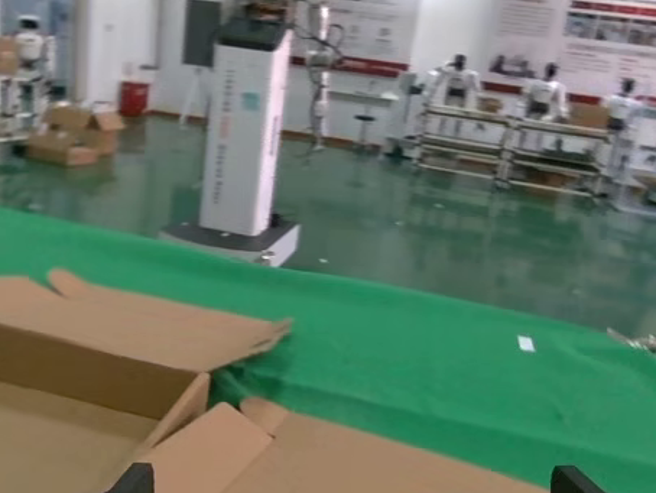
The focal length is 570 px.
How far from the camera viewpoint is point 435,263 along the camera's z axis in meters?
3.480

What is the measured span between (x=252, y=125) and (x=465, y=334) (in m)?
1.977

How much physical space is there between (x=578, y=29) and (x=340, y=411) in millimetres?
6537

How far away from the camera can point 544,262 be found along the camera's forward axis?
376.1 centimetres

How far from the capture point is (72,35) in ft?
20.110

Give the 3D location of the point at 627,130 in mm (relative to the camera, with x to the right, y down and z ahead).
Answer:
(2935, -1134, 5604)

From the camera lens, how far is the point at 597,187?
18.997 ft

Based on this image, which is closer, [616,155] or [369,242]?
[369,242]

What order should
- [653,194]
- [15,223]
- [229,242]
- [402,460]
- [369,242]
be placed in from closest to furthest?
[402,460]
[15,223]
[229,242]
[369,242]
[653,194]

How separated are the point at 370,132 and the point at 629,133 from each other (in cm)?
264.0

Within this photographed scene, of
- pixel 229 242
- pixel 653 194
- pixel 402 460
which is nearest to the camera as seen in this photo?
pixel 402 460

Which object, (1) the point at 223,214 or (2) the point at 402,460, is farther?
(1) the point at 223,214

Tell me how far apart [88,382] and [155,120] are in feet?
23.130

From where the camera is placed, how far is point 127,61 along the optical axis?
6.757 meters

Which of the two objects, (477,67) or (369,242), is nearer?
(369,242)

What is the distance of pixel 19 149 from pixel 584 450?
542.1 cm

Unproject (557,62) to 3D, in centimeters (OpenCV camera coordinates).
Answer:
(244.0, -196.0, 608.2)

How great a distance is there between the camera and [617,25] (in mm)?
5901

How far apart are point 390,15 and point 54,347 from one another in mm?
6448

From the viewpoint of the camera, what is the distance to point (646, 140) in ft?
18.999

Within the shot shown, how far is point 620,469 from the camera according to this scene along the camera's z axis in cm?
48.2

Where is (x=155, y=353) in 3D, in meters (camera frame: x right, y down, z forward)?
(-0.150, 0.093, 0.488)

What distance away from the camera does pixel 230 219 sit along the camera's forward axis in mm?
2639
